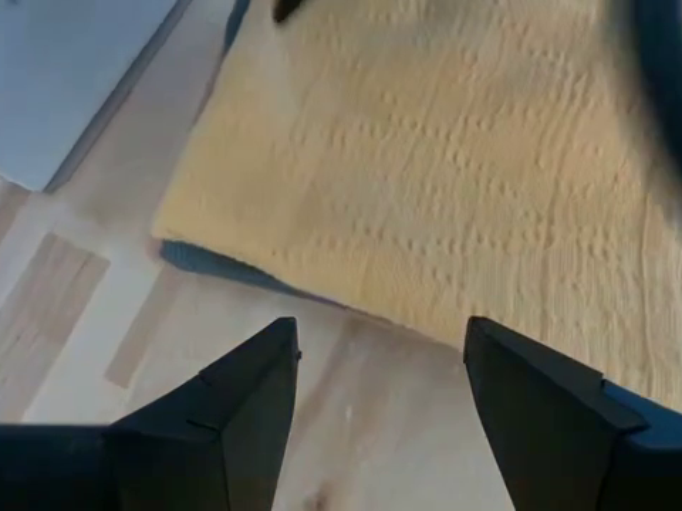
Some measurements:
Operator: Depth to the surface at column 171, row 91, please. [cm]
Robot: Around 28.0 centimeters.
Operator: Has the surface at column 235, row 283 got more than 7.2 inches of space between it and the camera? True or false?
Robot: True.
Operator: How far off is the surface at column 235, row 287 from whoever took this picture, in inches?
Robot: Around 10.0 inches.
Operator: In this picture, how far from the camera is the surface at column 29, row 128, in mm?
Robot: Around 225 millimeters.
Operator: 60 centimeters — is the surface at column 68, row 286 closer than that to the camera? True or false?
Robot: True.
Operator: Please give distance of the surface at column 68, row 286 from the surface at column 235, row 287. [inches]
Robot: Around 3.7 inches.
